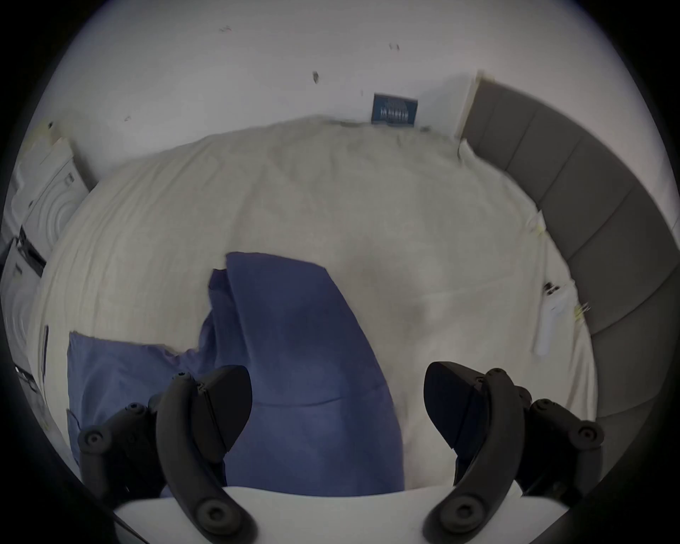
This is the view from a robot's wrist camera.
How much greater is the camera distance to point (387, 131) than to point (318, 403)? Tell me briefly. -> 35.8 cm behind.
